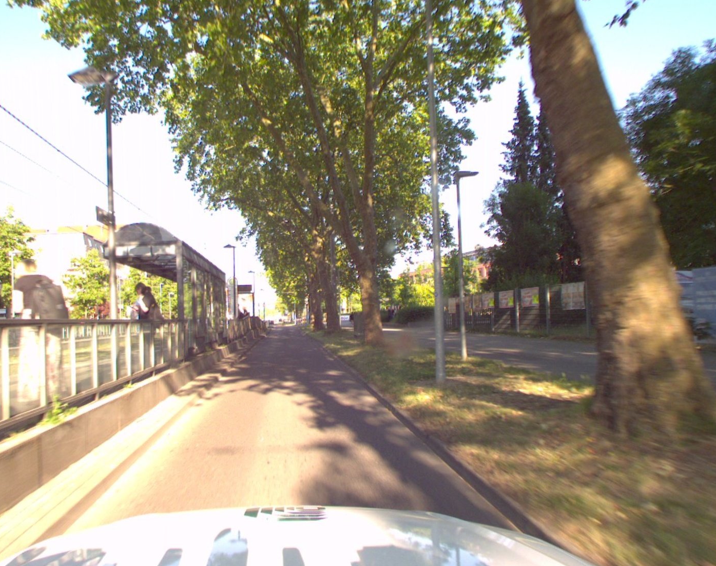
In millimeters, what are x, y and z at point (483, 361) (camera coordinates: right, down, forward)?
(2663, 1731, 11530)

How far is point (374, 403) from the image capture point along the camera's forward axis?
850cm

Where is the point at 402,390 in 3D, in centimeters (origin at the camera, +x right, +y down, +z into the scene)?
(70, 181, 861)

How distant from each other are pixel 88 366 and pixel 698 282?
44.4ft

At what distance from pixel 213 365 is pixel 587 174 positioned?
34.8ft

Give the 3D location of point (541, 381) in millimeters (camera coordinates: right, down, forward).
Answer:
(2789, 1547, 8314)

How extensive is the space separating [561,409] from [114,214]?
20.6 feet

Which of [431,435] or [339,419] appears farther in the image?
[339,419]

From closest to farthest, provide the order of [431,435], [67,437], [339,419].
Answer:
[67,437], [431,435], [339,419]

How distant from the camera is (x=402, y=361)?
1252 centimetres

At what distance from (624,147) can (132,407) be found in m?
6.27

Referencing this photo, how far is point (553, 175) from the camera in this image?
5.53 metres

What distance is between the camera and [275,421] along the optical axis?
22.7ft

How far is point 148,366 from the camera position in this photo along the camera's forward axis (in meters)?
7.56

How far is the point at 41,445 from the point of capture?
147 inches

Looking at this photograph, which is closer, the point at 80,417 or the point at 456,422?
the point at 80,417

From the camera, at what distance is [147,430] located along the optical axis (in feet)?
18.6

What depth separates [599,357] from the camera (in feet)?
17.1

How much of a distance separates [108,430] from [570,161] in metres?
5.63

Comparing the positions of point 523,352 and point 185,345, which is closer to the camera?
point 185,345

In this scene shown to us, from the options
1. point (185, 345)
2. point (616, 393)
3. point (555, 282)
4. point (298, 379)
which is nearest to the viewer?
point (616, 393)

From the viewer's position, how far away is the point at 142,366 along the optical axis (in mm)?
7244

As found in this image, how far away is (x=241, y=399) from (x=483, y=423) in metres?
4.50
